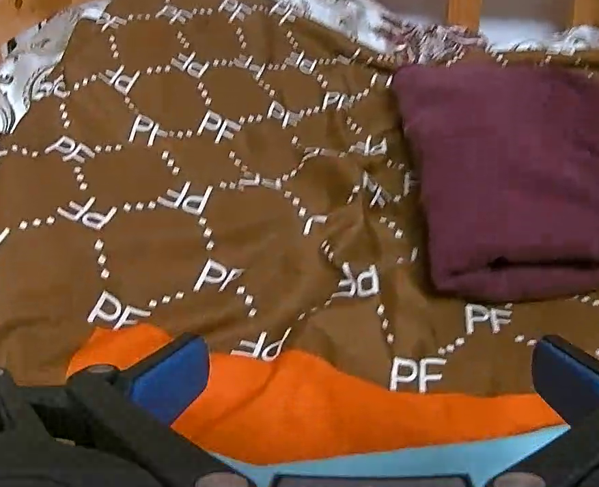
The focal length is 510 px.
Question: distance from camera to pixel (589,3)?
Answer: 577 mm.

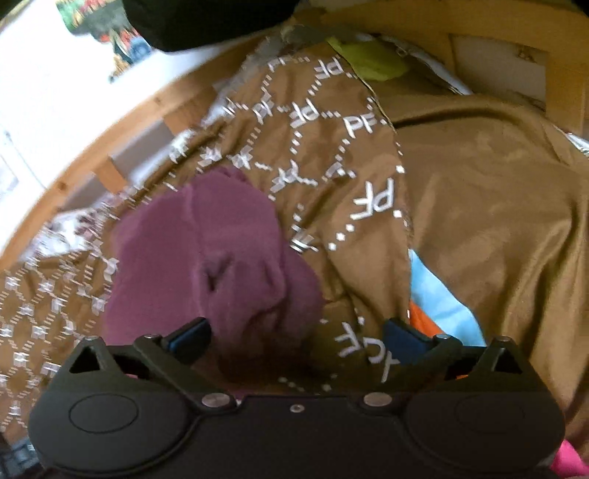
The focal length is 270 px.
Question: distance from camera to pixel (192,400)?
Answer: 56 mm.

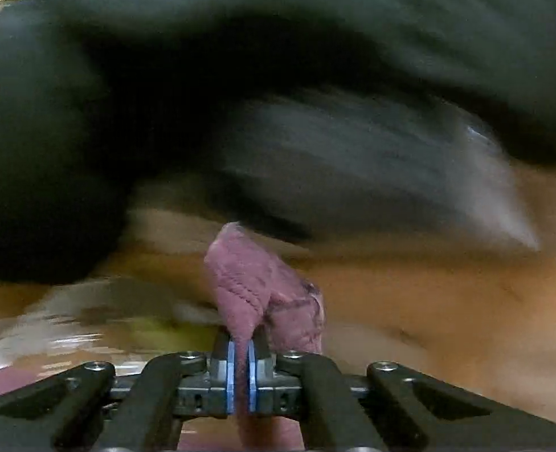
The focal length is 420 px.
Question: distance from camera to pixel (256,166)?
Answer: 297 mm.

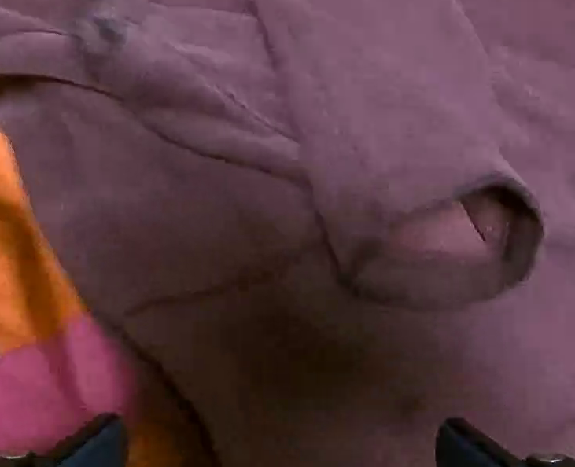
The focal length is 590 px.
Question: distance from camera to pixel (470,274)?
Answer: 200 mm.

